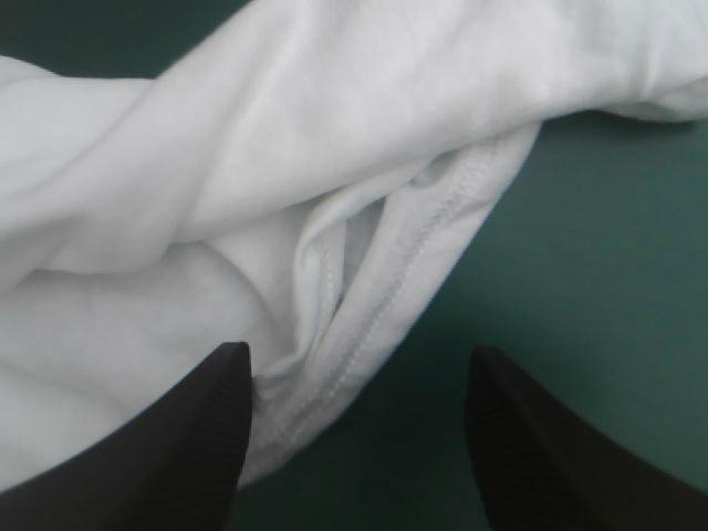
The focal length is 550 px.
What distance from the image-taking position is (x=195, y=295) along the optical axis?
0.15 metres

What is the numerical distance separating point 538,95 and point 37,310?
0.466ft

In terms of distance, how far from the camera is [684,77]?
0.434 feet

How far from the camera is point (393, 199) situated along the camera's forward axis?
145 millimetres

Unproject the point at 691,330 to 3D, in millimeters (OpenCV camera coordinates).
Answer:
(89, 24, 144)

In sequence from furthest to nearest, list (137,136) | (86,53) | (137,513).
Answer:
(86,53)
(137,136)
(137,513)

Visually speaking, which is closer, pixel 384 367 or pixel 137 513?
pixel 137 513

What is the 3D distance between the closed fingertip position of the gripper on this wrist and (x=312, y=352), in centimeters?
2.5

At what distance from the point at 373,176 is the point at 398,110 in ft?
0.06

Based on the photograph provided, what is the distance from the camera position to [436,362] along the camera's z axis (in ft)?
0.49

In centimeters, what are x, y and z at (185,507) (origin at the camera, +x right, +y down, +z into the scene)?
(-2.5, 3.9, 8.1)

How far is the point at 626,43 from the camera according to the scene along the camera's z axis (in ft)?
0.43

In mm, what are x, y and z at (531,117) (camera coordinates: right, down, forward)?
(44, -30, 136)

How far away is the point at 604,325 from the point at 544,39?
0.07 meters

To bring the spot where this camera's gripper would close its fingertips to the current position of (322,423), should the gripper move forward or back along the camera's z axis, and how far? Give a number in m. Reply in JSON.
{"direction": "forward", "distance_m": 0.025}

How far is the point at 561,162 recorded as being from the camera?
0.494ft

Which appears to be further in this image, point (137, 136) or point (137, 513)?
point (137, 136)

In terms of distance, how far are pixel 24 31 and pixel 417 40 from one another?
0.402 feet

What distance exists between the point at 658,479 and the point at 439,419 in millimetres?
81

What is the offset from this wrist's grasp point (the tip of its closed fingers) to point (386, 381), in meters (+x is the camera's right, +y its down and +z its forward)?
(0.008, 0.007, 0.029)

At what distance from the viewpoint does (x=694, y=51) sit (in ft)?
0.43

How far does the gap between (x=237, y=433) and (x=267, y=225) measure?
5.6cm

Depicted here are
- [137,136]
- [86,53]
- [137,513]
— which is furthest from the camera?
[86,53]

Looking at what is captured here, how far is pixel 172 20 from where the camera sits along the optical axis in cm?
16.4

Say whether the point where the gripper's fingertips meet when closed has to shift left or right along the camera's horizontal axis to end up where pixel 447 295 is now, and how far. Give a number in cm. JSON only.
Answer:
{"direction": "right", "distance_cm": 2.5}

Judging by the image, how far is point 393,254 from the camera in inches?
5.68
